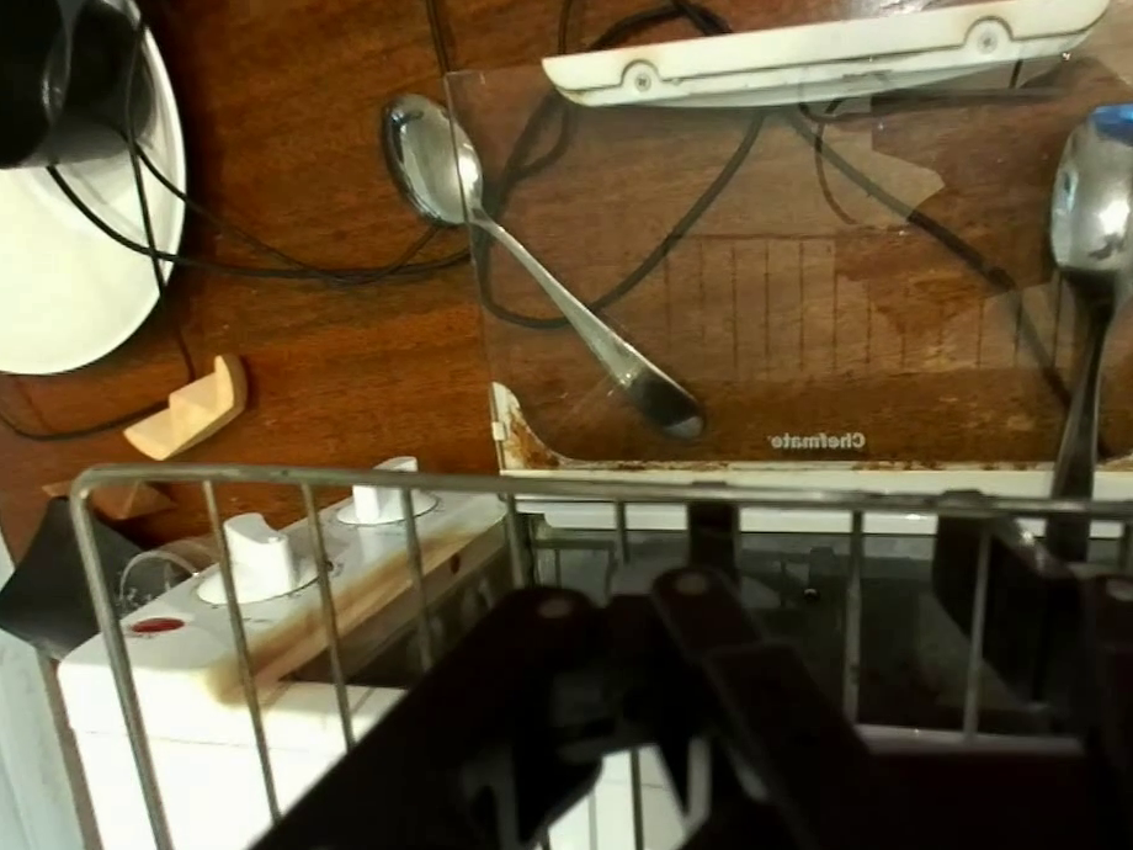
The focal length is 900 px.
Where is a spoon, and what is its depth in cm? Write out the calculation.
Pixel: (430, 153)
Opposite edges: (386, 108), (669, 435)
Size in pixels = sqrt((669 - 386)**2 + (435 - 108)**2) = 432 px
Actual size ~ 19.0 cm
Depth = focal length * actual size / size in pixels = 900 * 19.0 / 432 = 39.6 cm
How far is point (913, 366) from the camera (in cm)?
36.9
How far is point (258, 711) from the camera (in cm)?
22.9
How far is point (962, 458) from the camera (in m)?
0.37
